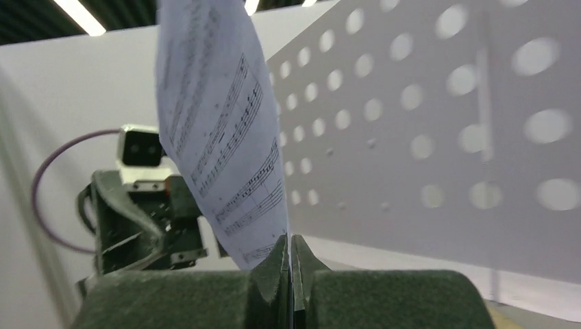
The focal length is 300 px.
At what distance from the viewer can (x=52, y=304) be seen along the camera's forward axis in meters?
0.670

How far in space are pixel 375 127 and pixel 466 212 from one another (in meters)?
0.107

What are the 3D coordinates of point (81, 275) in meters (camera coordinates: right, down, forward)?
(-0.515, 0.258, 0.708)

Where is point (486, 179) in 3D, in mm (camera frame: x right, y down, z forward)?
(137, 8, 213)

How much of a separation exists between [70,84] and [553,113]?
841 mm

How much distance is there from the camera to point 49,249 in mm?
671

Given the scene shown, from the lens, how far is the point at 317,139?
358 mm

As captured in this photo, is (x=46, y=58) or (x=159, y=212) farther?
(x=46, y=58)

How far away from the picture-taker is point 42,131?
2.180 ft

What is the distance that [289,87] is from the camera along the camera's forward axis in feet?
1.256

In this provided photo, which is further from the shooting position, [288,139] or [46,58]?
[46,58]

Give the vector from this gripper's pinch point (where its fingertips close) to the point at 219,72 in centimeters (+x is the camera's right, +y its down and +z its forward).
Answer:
(-3.4, -8.1, -0.5)

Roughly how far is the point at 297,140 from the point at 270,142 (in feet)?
0.837

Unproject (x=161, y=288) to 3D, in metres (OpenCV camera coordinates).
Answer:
(-0.015, 0.013, 0.032)

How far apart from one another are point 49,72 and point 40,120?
10.8cm

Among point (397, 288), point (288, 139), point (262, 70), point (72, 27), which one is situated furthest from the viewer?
point (72, 27)

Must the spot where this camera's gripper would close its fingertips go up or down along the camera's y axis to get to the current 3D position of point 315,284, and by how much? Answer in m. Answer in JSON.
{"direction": "up", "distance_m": 0.020}

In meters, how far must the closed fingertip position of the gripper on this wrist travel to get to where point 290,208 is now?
0.302

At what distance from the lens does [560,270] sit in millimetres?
187

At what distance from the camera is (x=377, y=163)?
291mm

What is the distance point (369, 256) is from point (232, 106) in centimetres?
23.2

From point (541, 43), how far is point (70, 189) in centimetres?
85.8

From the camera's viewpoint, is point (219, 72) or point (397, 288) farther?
point (219, 72)

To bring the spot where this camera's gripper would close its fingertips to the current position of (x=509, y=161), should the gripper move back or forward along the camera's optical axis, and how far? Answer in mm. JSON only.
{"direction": "forward", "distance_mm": 52}

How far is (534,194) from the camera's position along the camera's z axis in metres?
0.190

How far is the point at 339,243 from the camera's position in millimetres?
364

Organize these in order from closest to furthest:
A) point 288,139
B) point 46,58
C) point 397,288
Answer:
point 397,288 → point 288,139 → point 46,58
